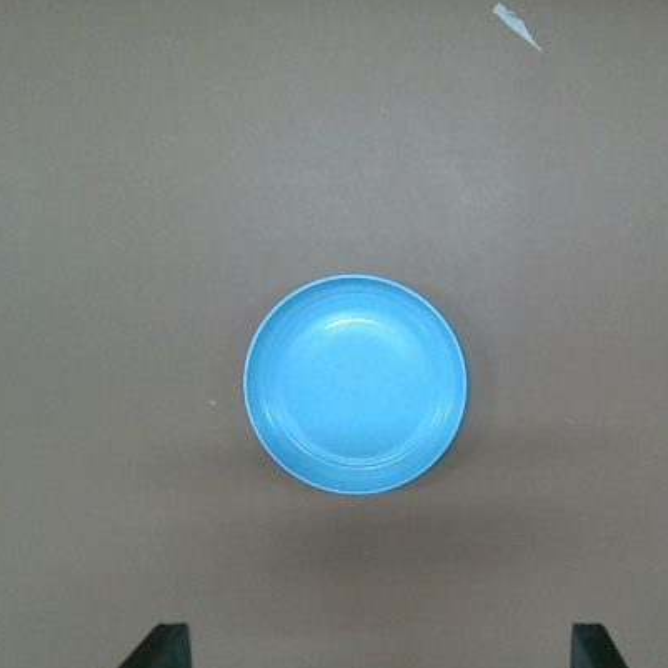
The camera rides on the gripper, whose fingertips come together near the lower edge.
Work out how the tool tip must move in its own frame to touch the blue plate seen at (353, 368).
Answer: Go 54mm left, 47mm up and 430mm forward.
